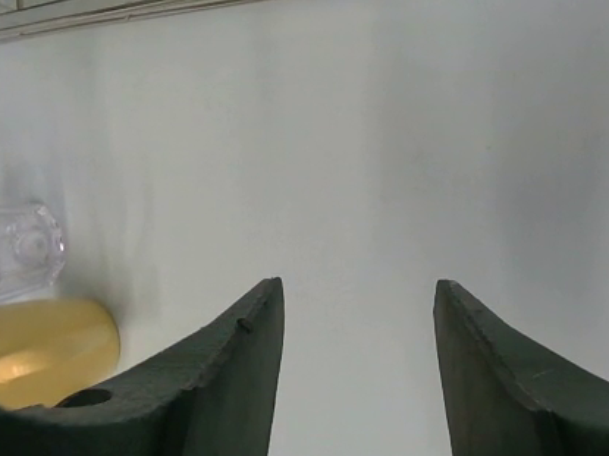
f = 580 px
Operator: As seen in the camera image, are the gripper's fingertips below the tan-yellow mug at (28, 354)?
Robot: no
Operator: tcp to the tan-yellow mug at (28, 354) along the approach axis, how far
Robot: 7.5 cm
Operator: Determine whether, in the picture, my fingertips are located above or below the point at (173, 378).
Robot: above
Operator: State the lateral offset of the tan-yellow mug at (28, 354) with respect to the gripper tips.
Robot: 20.0 cm left
